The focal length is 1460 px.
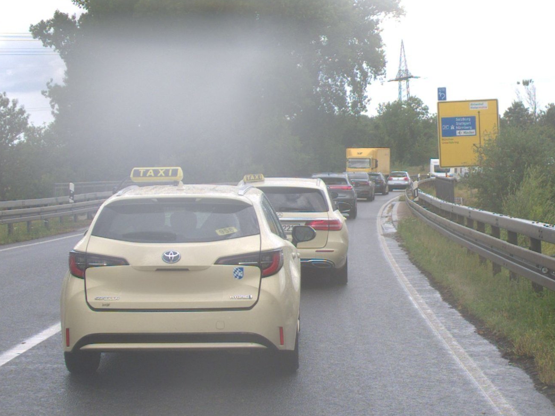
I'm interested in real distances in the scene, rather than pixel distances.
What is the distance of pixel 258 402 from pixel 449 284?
10.0m

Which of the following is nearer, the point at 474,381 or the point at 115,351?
the point at 115,351

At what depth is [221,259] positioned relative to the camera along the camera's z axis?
1020 cm

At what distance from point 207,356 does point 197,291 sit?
46cm

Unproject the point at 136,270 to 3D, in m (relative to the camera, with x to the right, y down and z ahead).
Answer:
(-0.98, 0.43, 10.18)

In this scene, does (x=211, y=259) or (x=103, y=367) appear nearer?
(x=211, y=259)

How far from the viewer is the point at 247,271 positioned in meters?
10.1

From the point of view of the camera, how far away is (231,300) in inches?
401

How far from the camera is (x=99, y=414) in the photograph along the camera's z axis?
9.51m

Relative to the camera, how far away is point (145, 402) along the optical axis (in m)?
10.1

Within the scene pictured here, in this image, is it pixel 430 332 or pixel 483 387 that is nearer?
pixel 483 387

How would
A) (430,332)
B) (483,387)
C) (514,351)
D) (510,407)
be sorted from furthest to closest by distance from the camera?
(430,332)
(514,351)
(483,387)
(510,407)

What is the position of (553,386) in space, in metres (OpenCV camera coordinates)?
(1.95, 1.25, 10.30)

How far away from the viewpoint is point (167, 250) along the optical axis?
10239mm

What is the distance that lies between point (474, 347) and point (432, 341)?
0.53 metres

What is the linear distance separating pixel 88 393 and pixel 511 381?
314 cm

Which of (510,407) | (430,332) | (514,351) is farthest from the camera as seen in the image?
(430,332)

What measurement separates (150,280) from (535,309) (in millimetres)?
6232

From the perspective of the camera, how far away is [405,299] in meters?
18.1

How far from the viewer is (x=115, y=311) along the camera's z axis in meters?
10.2

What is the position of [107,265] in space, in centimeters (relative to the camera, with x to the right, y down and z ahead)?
(-119, 40, 1028)

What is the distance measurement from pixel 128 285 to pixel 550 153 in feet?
96.2

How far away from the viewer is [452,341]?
13.5 metres
